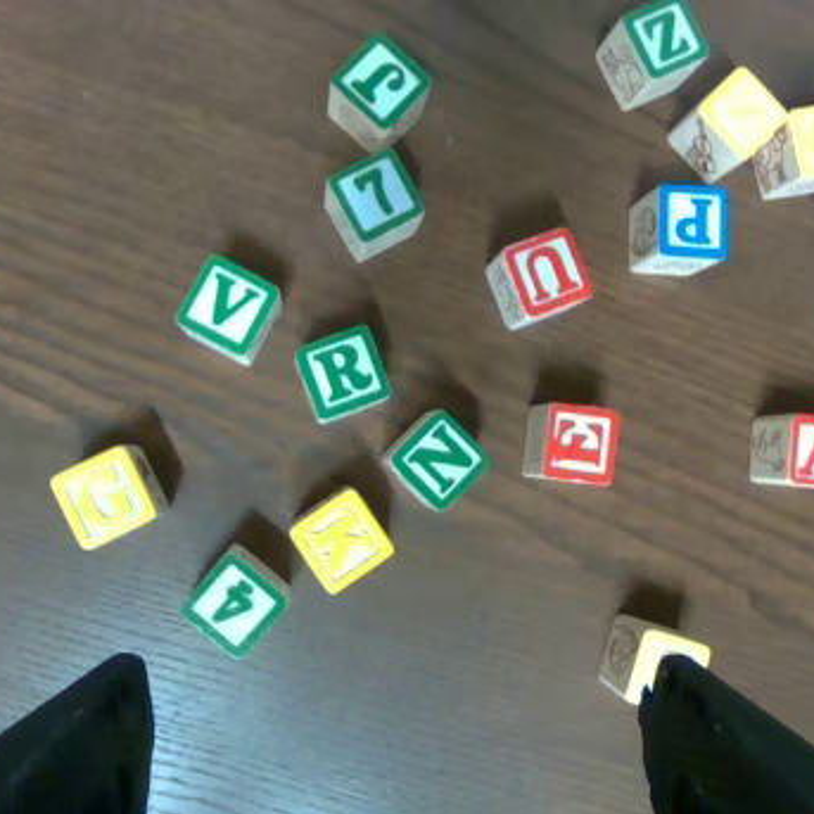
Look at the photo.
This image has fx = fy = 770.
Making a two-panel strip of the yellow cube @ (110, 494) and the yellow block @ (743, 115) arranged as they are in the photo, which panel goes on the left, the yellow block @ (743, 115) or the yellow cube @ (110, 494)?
the yellow cube
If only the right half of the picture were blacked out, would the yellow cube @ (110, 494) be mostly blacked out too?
no
